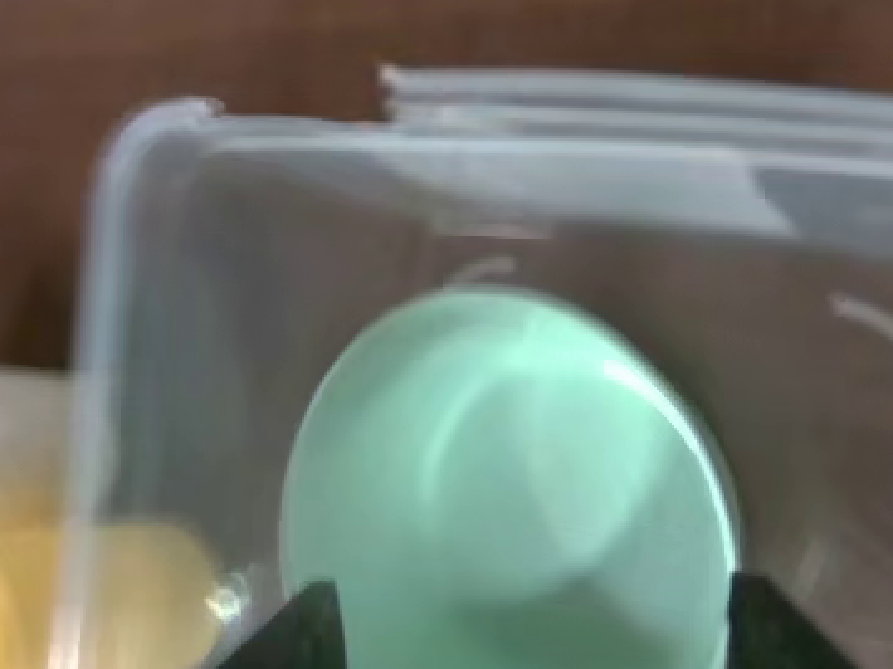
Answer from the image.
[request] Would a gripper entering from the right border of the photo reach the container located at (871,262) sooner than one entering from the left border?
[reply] yes
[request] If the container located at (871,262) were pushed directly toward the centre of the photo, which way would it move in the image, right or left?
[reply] left
